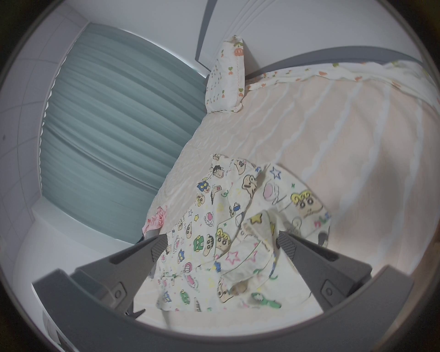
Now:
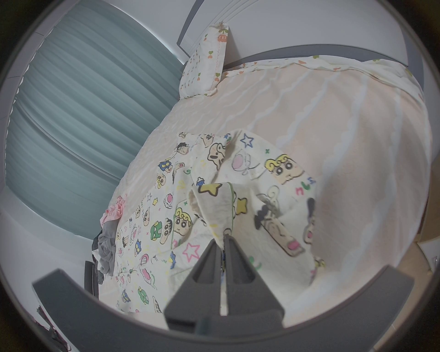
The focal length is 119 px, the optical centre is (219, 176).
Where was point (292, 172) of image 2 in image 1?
[312, 207]
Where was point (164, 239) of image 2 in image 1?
[207, 252]
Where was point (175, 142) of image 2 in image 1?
[209, 161]
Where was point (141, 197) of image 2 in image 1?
[181, 211]
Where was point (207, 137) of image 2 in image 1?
[240, 163]
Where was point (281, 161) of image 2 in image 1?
[305, 196]
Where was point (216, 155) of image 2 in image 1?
[249, 185]
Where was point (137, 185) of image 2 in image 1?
[177, 199]
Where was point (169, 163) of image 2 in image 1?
[207, 184]
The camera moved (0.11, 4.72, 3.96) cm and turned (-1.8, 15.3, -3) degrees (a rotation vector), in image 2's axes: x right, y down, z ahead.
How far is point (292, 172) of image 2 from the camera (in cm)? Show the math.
Same point in image 1: (312, 207)
Lens distortion: too large to triangulate
Estimated depth ≈ 12.3 cm
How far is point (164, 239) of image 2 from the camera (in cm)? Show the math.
Same point in image 1: (207, 252)
Lens distortion: too large to triangulate
Estimated depth ≈ 20.4 cm
